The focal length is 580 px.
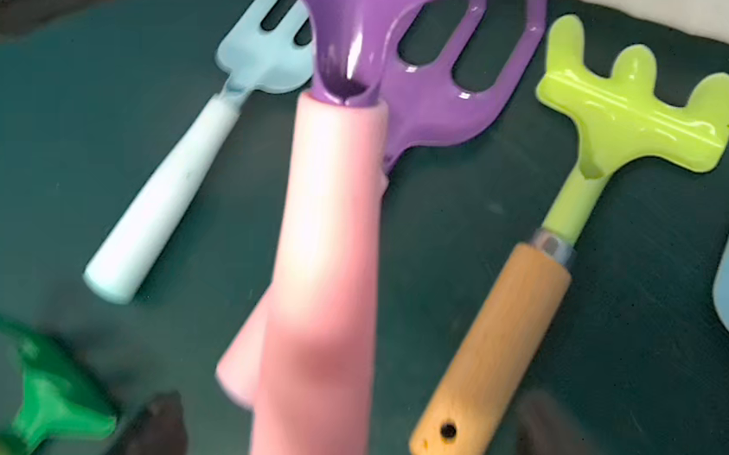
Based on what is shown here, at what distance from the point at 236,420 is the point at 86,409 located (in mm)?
71

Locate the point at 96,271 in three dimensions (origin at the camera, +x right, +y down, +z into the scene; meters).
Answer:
(-0.129, 0.018, 0.280)

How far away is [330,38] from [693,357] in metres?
0.18

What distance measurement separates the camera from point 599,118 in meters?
0.25

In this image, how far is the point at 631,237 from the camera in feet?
0.79

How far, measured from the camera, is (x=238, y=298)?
28.1 cm

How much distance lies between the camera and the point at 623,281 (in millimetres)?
238

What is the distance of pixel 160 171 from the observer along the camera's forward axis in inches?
11.47

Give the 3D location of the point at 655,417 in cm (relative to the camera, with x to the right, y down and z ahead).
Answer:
(10.0, 5.9, 22.3)

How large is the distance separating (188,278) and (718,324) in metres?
0.22

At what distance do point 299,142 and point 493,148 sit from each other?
16.3 cm

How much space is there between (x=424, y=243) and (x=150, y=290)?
13.9 centimetres

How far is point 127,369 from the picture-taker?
11.25 inches

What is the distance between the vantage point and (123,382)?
28.4 cm

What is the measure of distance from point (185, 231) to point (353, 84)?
0.20 m

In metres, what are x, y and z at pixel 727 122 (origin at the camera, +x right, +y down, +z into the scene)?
(0.142, -0.040, 0.234)

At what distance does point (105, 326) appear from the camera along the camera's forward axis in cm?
29.6

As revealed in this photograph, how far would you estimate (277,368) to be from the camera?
0.435ft
